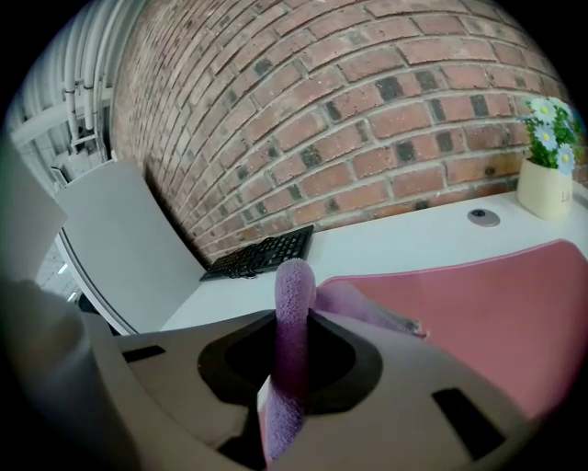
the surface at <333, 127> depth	21 centimetres
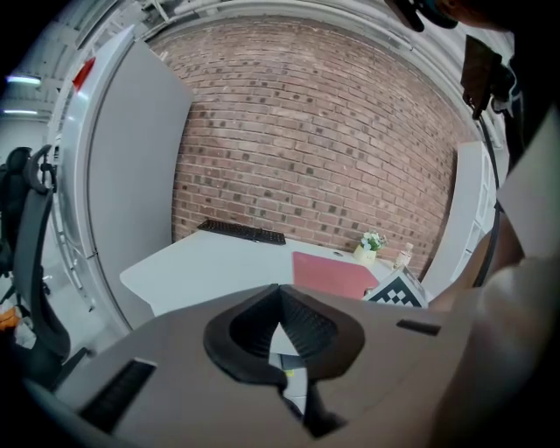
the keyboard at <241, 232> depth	64 centimetres
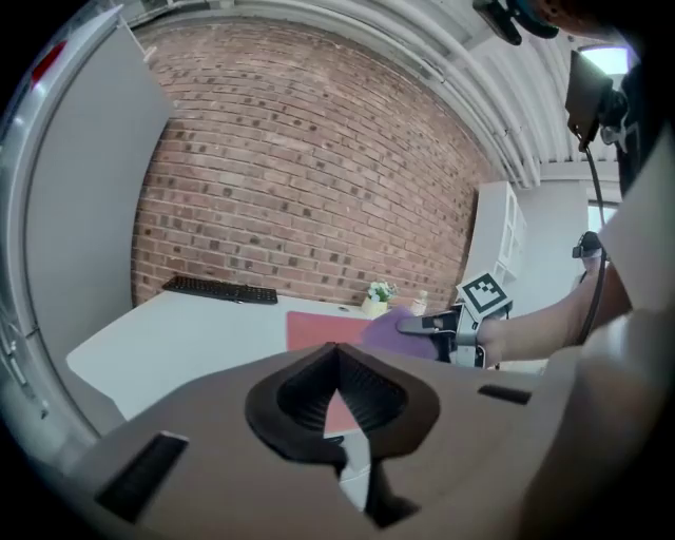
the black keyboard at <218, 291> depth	51 centimetres
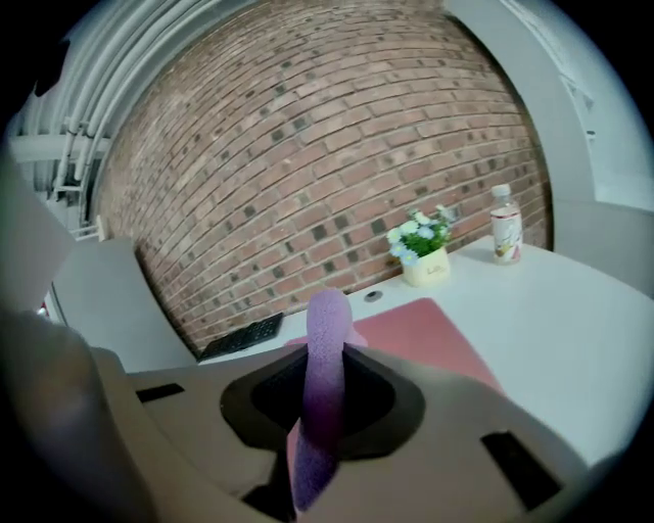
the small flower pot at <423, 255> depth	35 centimetres
